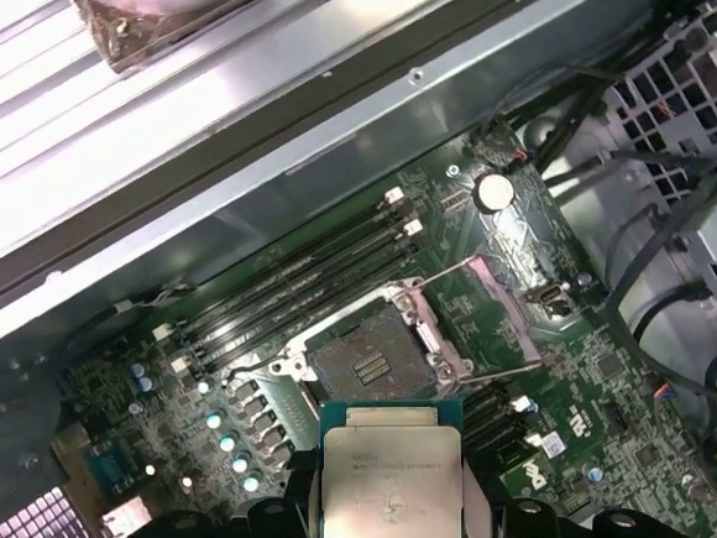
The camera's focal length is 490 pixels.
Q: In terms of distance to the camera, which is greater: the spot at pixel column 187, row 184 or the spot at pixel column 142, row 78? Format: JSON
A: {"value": "spot at pixel column 142, row 78"}
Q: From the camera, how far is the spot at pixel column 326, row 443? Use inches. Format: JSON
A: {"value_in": 5.7}
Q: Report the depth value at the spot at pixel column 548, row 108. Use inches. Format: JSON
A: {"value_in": 12.1}
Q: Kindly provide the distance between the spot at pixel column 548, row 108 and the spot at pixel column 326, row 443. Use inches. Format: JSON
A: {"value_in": 10.2}
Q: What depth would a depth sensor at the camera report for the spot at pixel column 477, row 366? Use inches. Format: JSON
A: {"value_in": 11.2}
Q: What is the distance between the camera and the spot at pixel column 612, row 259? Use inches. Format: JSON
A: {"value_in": 11.9}
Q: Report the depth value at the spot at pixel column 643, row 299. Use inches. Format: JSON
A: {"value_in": 11.9}
